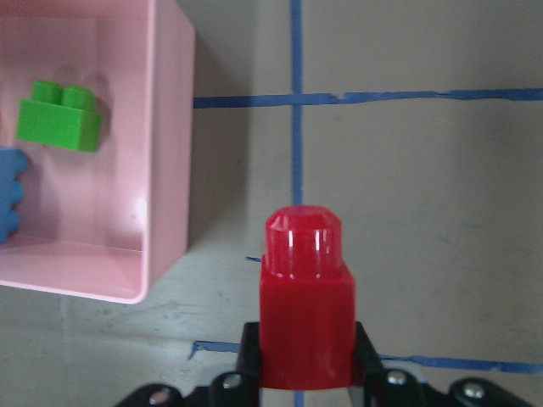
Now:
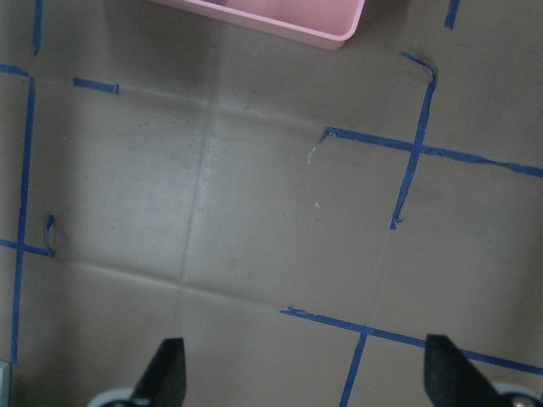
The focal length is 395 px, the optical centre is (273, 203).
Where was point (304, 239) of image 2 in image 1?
out of view
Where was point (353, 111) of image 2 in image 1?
[217, 320]
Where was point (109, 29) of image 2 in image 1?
out of view
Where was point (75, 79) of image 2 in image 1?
out of view
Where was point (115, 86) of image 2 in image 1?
out of view
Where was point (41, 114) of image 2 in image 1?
out of view
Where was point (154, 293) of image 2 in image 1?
out of view
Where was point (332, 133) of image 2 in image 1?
[201, 347]
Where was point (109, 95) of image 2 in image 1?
out of view
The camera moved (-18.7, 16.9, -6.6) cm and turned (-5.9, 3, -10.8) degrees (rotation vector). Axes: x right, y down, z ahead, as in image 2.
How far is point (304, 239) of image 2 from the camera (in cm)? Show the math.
Same point in image 1: out of view, so can't triangulate
Depth ≈ 50.0 cm
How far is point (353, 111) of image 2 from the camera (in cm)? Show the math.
Same point in image 1: (217, 320)
Lens distortion: small
With the camera's turn undone = (217, 320) rotated by (5.9, -3, 10.8) degrees = (180, 264)
Parallax in x = 180 - 353 = -173 px
Pixels from centre = 180 - 273 = -93 px
Depth = (focal length * move right - pixels from centre * move ahead) / parallax = (395 * (-18.7) - (-93) * (-6.6)) / (-173) = (-7386.5 - 613.8) / (-173) = -8000.3 / (-173) = 46.2 cm
